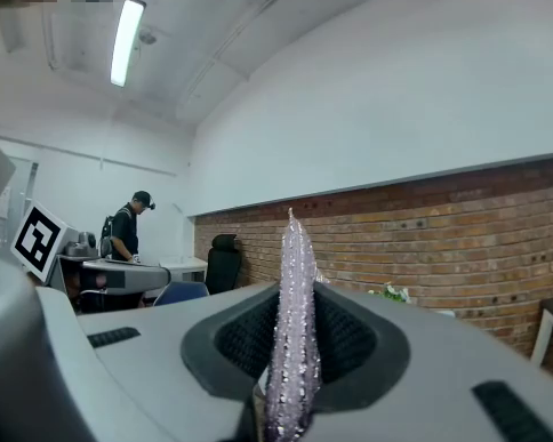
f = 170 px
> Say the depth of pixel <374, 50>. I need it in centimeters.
Around 68.9 centimeters
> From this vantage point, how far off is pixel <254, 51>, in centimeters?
Around 138.7 centimeters
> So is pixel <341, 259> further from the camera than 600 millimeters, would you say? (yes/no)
Yes
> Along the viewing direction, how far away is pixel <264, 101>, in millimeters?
Around 1452 millimeters
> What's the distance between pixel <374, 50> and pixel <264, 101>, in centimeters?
Around 106.9 centimeters
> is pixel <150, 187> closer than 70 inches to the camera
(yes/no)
No
